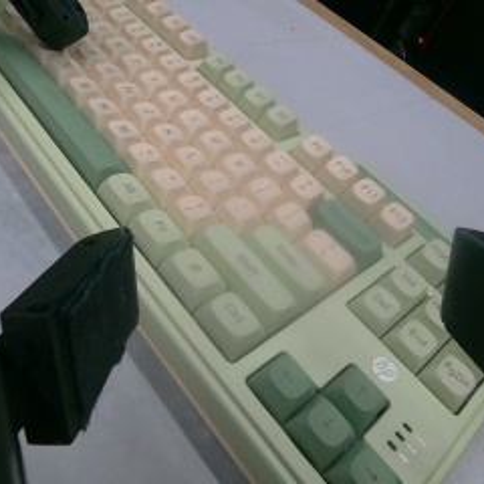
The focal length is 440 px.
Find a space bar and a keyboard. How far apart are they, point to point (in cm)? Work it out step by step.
Space bar: pixel (85, 148), depth ≈ 19.2 cm
Keyboard: pixel (293, 259), depth ≈ 18.3 cm
Gap in the image plane ≈ 10.2 cm
Depth gap = 19.2 - 18.3 = 0.9 cm
Total distance = √(gap in the image plane² + depth gap²) = √(10.2² + 0.9²) = 10.2 cm
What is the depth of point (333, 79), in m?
0.40
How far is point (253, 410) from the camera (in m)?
0.14
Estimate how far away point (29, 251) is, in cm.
18.1
